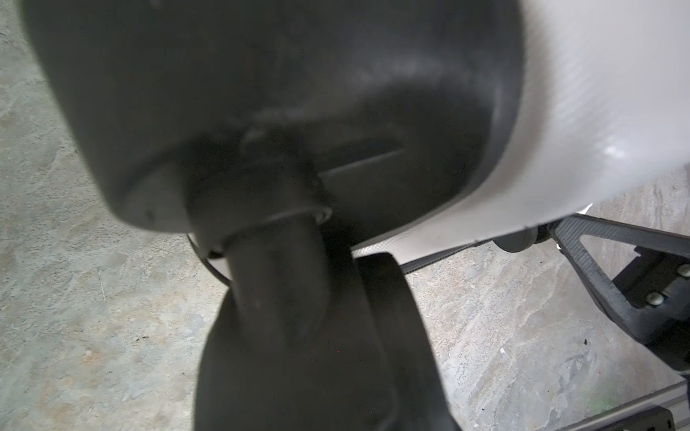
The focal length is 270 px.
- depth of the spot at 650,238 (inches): 6
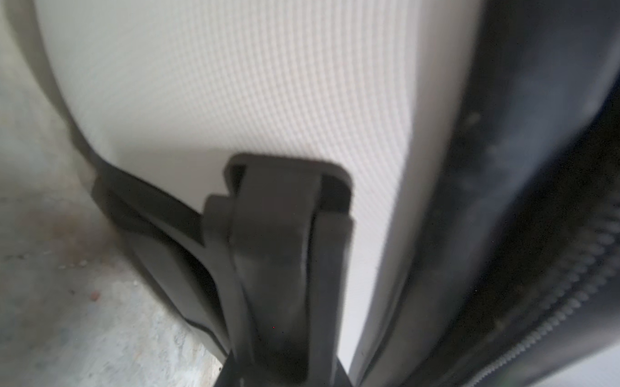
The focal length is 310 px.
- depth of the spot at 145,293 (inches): 4
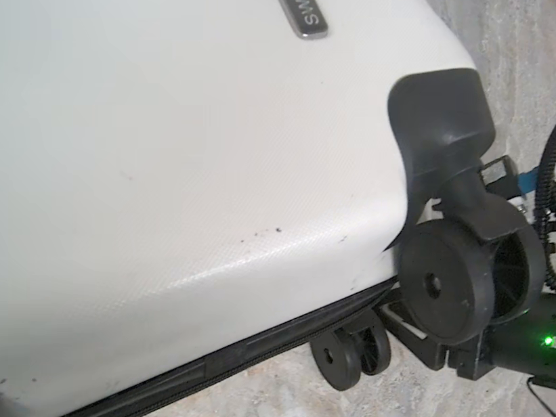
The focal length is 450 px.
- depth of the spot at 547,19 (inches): 26
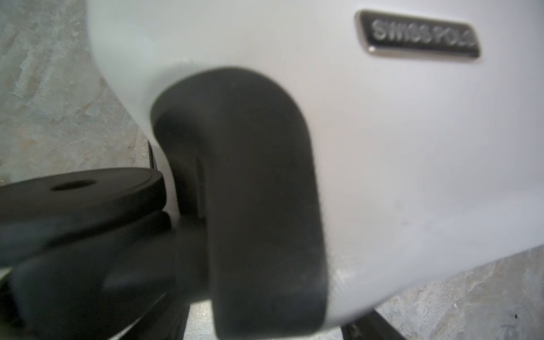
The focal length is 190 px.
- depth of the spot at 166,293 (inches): 3
